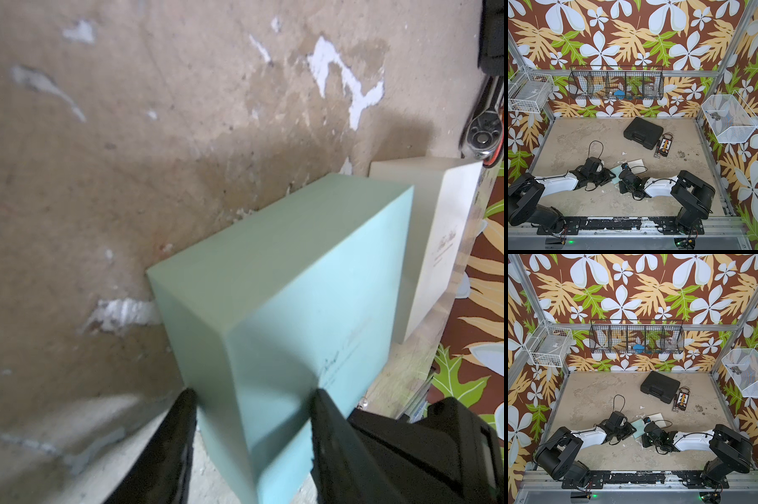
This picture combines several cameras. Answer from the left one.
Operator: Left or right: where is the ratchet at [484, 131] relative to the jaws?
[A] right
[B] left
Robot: [A]
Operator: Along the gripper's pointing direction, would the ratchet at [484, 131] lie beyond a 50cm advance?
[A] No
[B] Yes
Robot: [A]
